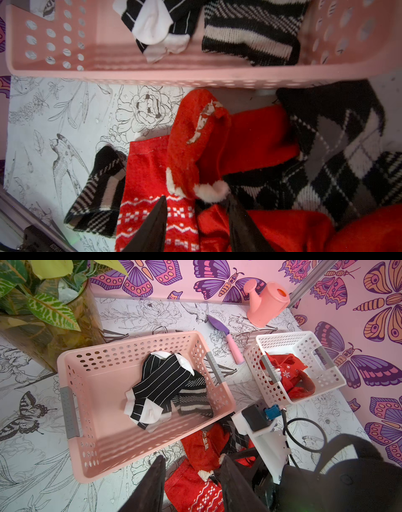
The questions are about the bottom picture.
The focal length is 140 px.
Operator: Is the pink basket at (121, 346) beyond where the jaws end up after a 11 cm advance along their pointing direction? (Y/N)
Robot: Y
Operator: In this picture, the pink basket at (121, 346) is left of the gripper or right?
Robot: left
